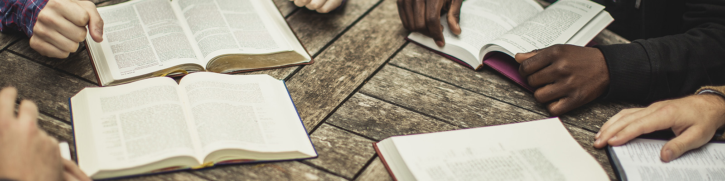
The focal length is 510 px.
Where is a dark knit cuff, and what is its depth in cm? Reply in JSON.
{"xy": [627, 72], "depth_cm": 69.7}
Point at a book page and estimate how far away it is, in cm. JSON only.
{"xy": [243, 113], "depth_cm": 61.1}
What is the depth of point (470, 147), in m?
0.604
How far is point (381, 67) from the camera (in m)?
0.789
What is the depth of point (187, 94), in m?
0.625
